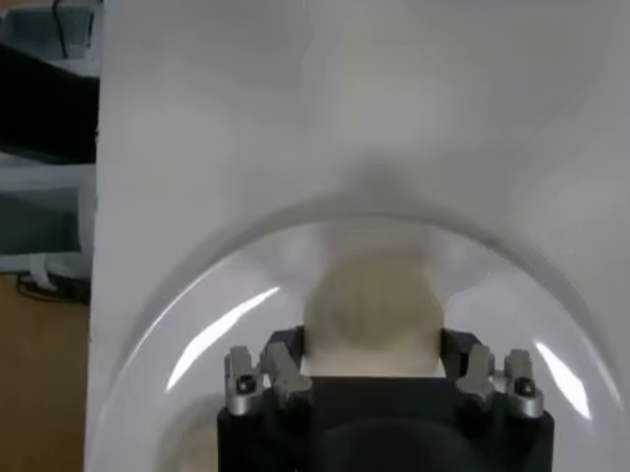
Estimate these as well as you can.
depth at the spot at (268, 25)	11.9 in
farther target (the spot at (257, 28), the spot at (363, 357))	the spot at (257, 28)
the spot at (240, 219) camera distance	11.4 in
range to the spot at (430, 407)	5.7 in
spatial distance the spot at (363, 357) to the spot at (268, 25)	9.4 in
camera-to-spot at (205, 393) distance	10.7 in
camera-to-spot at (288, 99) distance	11.6 in
